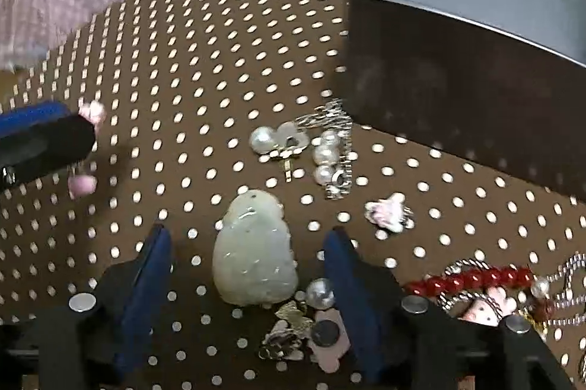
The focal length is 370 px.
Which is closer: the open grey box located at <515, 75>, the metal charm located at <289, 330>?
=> The open grey box is nearer.
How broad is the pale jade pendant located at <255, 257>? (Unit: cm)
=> I'd estimate 2.7 cm.
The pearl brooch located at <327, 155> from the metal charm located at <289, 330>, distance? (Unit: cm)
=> ~6.9 cm
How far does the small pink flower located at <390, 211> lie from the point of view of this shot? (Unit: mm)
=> 126 mm or so.
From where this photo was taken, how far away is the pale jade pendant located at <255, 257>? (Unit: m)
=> The camera is 0.117 m from the pale jade pendant located at <255, 257>.
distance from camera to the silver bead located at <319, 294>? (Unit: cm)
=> Close to 11.7 cm.
